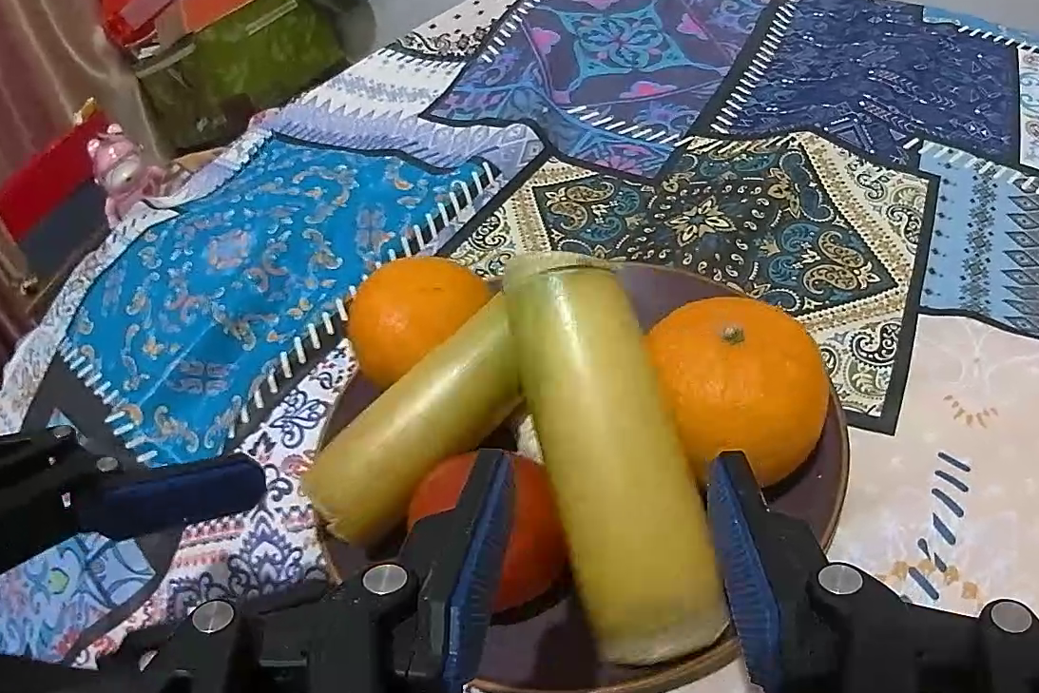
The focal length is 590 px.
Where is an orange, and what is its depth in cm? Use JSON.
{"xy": [742, 376], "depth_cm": 16.8}
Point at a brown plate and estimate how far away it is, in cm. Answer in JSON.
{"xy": [541, 651], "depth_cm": 15.0}
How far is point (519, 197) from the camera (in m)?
0.340
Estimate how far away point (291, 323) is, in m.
0.284
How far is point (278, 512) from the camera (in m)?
0.204
